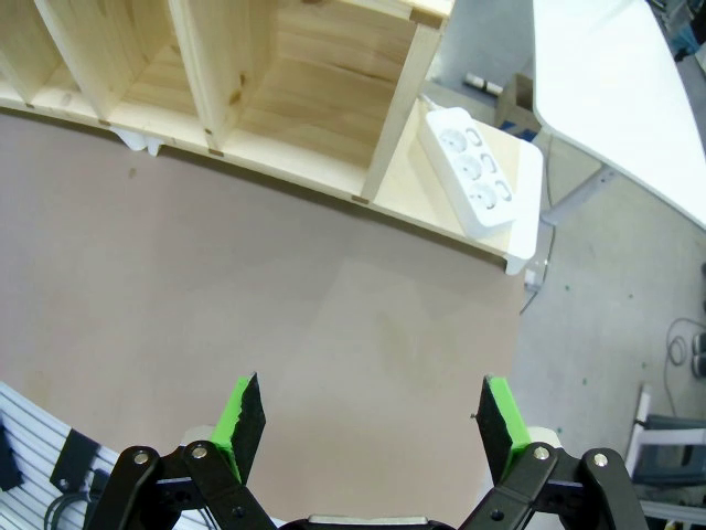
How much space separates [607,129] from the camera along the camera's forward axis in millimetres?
708

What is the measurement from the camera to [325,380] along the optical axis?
0.470m

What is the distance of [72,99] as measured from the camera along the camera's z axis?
1.487 ft

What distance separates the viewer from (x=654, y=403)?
59.51 inches

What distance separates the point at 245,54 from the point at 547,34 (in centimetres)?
77.7

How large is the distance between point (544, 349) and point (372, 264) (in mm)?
1278

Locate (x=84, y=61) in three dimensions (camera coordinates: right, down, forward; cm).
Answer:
(-32.8, -26.0, 35.9)

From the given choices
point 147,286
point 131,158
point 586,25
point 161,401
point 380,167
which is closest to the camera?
point 380,167

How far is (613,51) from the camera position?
0.831 m

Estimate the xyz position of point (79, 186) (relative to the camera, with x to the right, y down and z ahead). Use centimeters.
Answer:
(-40.8, -13.2, 49.1)

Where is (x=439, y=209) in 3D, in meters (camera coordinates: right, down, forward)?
(0.110, -0.084, 0.501)

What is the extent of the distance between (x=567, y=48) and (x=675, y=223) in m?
1.820

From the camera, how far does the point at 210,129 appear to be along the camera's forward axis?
420 millimetres

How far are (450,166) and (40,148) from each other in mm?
646

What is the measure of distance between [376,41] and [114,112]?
1.214 feet

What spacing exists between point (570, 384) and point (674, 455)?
2.639ft

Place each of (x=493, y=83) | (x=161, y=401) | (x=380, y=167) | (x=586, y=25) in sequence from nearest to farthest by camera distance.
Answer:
(x=380, y=167) < (x=161, y=401) < (x=586, y=25) < (x=493, y=83)

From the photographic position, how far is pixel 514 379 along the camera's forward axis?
1443 mm

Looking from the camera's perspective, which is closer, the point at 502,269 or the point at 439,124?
the point at 439,124

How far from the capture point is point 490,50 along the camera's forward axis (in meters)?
1.967

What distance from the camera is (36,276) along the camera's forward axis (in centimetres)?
44.4

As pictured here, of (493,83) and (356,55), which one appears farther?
(493,83)

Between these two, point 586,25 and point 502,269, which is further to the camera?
point 586,25
